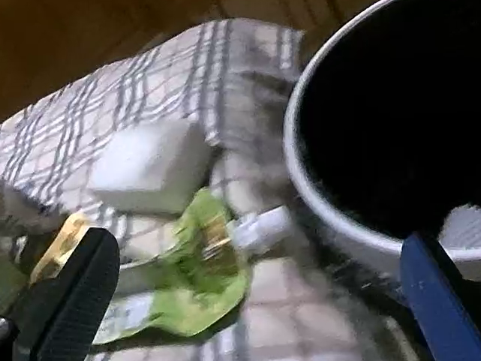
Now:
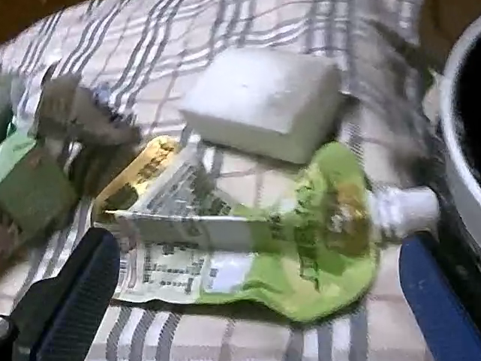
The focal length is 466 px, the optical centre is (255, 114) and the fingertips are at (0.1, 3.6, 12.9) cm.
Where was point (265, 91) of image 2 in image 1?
[143, 159]
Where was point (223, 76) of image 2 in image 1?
[115, 154]
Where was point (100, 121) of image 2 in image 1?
[30, 214]
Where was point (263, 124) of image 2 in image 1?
[144, 187]
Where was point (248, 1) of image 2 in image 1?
[141, 81]
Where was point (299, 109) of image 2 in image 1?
[168, 167]
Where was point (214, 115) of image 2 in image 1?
[111, 188]
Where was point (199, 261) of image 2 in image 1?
[116, 307]
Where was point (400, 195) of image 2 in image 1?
[255, 218]
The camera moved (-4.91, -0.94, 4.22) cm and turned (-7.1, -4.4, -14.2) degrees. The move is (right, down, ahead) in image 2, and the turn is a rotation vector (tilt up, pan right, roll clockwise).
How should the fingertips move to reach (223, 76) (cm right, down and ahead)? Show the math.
Match in image 1: (115, 154)
Lens distortion: too large to triangulate
Depth ≈ 24.5 cm
Right of the camera = (x - centre x) · depth / focal length = (223 - 255) · 24.5 / 466 = -1.7 cm
Down from the camera = (y - centre y) · depth / focal length = (76 - 114) · 24.5 / 466 = -2.0 cm
From the fingertips = (right, down, depth) - fingertips = (-1.7, -2.0, 24.5) - (0.1, 3.6, 12.9) = (-1.8, -5.6, 11.6) cm
Would the fingertips close on that exact spot? no
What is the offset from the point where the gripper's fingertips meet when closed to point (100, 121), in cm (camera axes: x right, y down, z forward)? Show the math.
Match in image 1: (30, 214)
Lens distortion: too large to triangulate
Depth ≈ 26.5 cm
Right of the camera ≈ -9.2 cm
Down from the camera ≈ 0.4 cm
From the fingertips = (right, down, depth) - fingertips = (-9.2, 0.4, 26.5) - (0.1, 3.6, 12.9) = (-9.3, -3.2, 13.6) cm
Would the fingertips close on that exact spot? no
